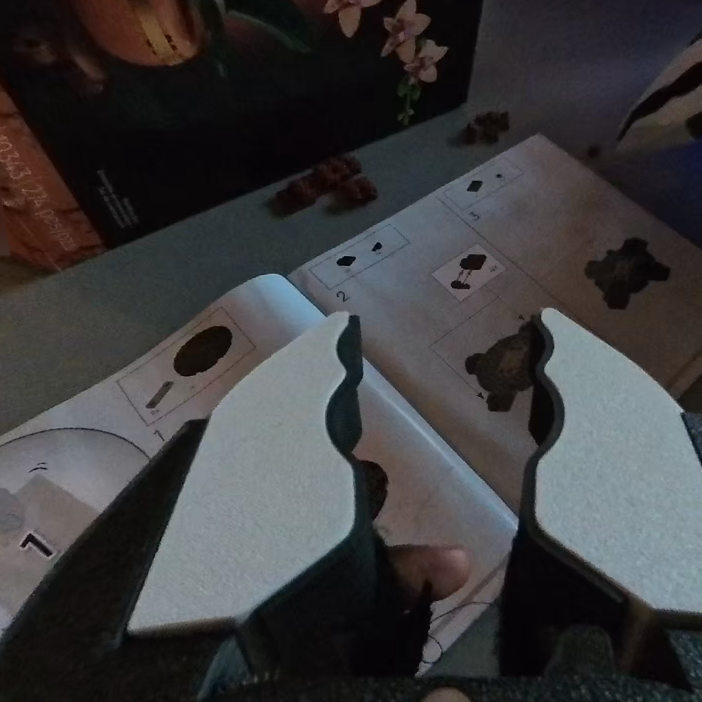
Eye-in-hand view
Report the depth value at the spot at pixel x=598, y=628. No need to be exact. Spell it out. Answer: Six centimetres.
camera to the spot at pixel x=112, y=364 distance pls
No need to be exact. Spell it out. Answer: Twenty-six centimetres.
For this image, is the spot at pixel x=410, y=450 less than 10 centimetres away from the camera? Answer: No.
